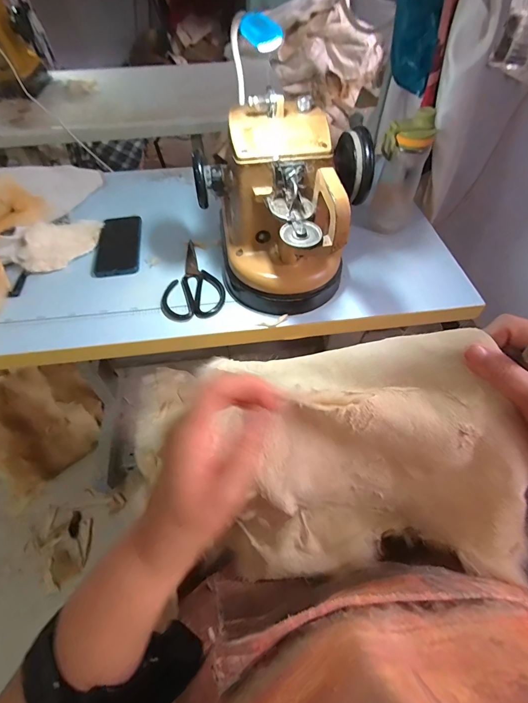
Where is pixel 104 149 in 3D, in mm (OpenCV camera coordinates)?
(-729, -929, 1517)

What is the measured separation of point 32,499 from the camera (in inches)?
41.81

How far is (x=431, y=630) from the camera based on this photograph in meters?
0.225

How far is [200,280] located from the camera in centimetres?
59.6

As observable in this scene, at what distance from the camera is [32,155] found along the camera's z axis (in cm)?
101.1

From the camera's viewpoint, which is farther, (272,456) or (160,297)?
(160,297)

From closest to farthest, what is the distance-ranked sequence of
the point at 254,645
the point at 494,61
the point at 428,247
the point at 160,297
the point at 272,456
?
the point at 254,645
the point at 272,456
the point at 160,297
the point at 428,247
the point at 494,61

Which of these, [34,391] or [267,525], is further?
[34,391]

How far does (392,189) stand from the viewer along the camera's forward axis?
63.7 cm

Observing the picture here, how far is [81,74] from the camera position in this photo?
111.3 centimetres

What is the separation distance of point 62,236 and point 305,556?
65.4 centimetres

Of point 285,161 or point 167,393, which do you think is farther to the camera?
point 167,393

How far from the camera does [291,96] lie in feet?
4.646

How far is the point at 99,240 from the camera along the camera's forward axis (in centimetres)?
64.7

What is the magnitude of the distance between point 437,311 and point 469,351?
32.1 centimetres

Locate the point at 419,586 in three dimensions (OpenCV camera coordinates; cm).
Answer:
(11.2, 16.8, 26.0)

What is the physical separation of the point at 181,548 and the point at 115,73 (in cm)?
140.8

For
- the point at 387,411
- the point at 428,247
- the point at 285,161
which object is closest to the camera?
the point at 387,411

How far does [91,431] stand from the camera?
113.0 cm

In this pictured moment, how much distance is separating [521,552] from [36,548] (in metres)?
1.144

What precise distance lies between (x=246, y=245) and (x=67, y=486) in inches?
39.13

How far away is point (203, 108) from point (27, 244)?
2.973 feet

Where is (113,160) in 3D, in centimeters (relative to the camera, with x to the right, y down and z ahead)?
(-69.9, -89.3, 154.5)
